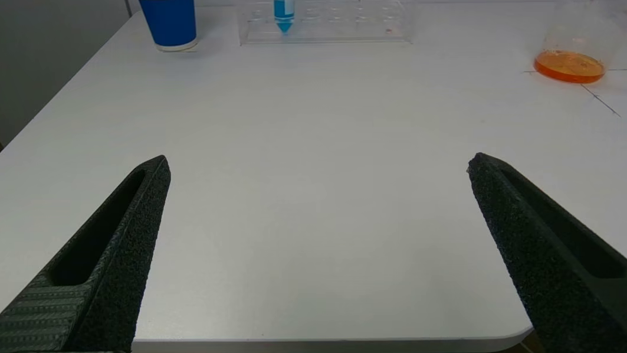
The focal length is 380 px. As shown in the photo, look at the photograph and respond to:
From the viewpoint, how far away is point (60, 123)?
380 millimetres

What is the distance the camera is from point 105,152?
34.6 cm

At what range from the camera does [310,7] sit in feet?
1.77

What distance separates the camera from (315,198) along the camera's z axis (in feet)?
0.99

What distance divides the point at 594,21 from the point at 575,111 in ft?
0.33

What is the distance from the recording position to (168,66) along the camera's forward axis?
0.48m

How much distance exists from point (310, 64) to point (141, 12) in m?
0.36

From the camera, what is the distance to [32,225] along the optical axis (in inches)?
10.93

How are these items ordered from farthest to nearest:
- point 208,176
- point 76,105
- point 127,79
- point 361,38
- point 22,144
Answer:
point 361,38
point 127,79
point 76,105
point 22,144
point 208,176

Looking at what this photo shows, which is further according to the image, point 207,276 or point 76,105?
point 76,105

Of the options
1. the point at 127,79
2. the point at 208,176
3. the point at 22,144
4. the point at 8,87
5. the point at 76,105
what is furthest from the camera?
the point at 8,87

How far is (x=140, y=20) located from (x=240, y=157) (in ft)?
1.35

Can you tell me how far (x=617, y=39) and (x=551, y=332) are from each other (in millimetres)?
467

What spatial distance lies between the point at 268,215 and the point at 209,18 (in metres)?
0.45

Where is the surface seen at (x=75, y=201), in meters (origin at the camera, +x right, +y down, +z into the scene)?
(-0.194, 0.020, 0.297)

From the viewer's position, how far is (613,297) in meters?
0.07

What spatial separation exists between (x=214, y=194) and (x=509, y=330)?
0.730 feet

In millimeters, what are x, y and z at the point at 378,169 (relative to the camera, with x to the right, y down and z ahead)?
(56, -6, 329)

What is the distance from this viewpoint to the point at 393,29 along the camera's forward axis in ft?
1.79

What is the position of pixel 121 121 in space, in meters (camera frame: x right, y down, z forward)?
(-0.199, -0.057, 0.383)

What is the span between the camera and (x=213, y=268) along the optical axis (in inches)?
9.96

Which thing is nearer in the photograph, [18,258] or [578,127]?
[18,258]

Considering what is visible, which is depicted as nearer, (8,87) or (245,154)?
(245,154)
